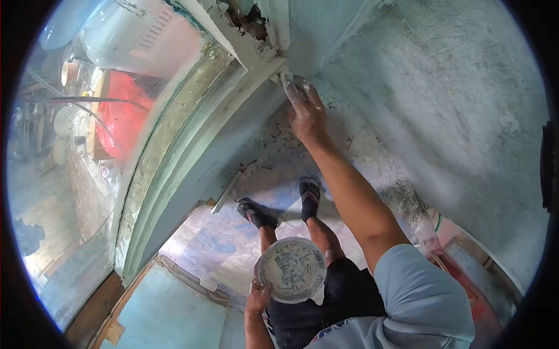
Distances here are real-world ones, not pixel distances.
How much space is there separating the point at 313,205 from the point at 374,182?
411 millimetres

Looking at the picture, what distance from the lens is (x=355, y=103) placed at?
2.745ft

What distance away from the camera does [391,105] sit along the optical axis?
1.700 ft

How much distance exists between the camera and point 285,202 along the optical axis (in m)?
1.038

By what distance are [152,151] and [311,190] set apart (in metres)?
0.834

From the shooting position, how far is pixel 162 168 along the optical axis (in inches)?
10.60

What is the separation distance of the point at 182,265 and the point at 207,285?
10.87 inches

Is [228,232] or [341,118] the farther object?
[228,232]

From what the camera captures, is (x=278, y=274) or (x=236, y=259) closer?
(x=278, y=274)

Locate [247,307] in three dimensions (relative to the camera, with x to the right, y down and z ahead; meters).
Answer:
(-0.087, 0.359, 0.344)

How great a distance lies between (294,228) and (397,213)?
73.0 cm

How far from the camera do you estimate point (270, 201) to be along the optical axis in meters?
1.044

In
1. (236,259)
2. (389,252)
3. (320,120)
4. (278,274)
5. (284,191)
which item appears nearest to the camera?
(389,252)

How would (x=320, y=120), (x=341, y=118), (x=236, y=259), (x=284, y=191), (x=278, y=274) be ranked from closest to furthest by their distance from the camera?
(x=320, y=120), (x=278, y=274), (x=341, y=118), (x=284, y=191), (x=236, y=259)

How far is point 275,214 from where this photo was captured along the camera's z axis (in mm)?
1048

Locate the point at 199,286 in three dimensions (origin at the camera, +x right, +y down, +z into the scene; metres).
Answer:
(-0.695, 1.015, 1.143)

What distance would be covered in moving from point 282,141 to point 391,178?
0.711 m

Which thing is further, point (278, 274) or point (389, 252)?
point (278, 274)

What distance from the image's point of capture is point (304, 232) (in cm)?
108.5

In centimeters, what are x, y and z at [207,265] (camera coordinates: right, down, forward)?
(-59.5, 79.4, 118.6)

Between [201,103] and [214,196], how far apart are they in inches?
35.81

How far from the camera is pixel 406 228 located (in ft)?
3.473

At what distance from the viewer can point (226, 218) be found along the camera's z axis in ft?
3.555
